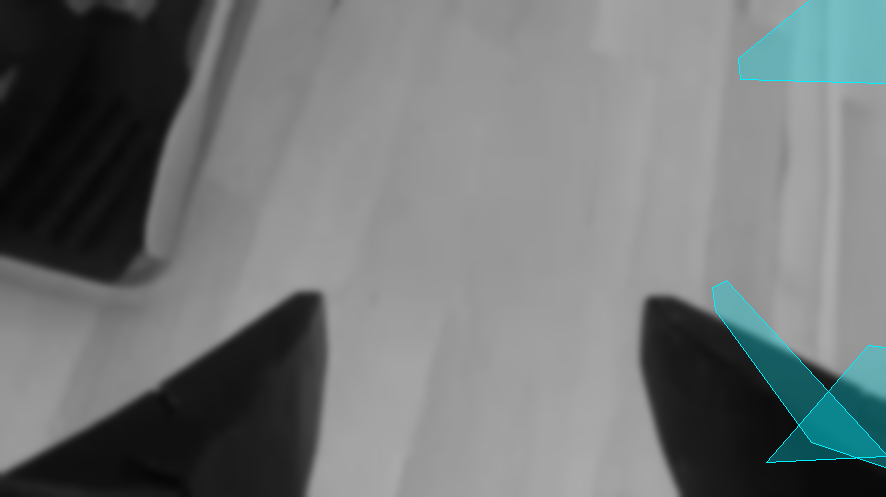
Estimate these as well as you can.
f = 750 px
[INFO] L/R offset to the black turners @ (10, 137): 7 inches to the left
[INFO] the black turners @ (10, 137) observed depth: 11 inches
